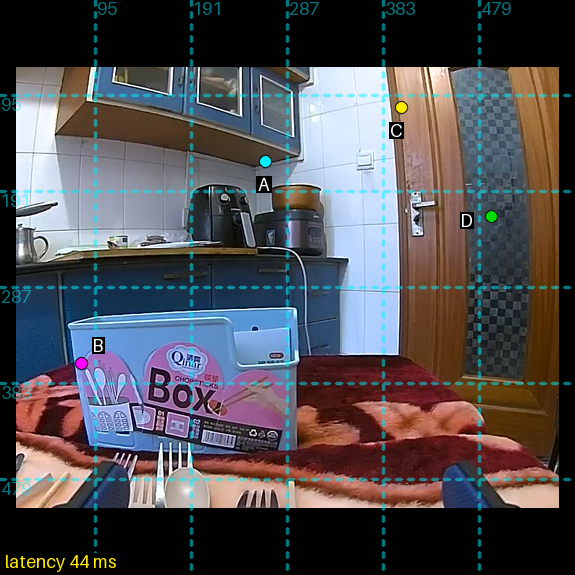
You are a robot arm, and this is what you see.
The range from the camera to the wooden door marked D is 1.3 metres.
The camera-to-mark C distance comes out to 1.4 metres.
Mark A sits 1.9 metres from the camera.
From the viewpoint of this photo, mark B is 0.3 metres away.
